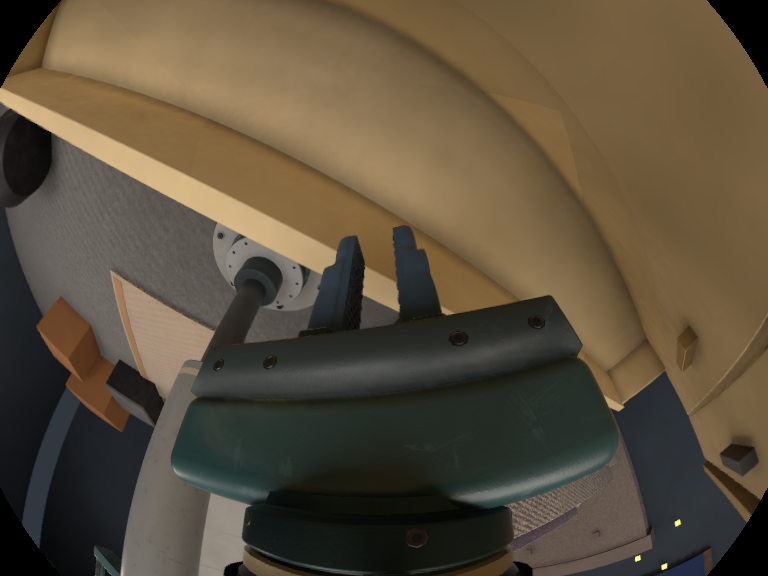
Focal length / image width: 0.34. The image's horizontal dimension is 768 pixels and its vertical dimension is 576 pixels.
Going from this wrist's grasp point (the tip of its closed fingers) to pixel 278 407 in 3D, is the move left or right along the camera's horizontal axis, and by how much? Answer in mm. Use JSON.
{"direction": "left", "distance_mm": 21}

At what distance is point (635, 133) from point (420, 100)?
243 mm

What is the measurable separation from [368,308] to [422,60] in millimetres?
716

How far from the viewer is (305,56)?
211mm

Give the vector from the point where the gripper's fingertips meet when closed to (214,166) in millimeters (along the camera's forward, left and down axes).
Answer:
(31, 148, -84)

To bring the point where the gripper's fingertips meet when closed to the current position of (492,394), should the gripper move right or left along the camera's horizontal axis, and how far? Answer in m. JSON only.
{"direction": "right", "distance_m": 0.025}

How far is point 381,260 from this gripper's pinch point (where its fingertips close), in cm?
8.2

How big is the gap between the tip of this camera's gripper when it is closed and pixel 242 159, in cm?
18.9

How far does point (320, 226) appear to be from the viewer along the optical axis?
0.213 metres

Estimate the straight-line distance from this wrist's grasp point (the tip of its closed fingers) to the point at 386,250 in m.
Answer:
0.103

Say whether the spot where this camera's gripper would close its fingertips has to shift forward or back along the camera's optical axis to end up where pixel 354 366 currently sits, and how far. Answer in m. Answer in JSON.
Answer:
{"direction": "back", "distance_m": 0.091}

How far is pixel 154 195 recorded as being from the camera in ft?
1.821

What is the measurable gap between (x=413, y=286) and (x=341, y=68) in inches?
11.45

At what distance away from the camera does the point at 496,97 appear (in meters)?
0.221

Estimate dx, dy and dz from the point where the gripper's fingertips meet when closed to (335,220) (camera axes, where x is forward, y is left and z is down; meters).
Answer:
(0.085, 0.042, -0.038)

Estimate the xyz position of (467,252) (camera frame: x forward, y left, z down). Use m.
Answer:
(0.387, -0.129, -0.055)

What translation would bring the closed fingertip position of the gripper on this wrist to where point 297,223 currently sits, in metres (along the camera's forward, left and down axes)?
(0.046, 0.066, -0.027)

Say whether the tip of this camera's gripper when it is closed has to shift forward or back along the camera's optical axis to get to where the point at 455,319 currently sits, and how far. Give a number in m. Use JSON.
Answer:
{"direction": "back", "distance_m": 0.086}

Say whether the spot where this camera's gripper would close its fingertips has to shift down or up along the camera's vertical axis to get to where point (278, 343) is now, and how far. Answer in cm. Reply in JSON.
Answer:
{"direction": "down", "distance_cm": 4.1}

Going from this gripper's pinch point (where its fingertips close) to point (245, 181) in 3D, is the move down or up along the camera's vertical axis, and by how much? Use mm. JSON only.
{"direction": "up", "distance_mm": 69}
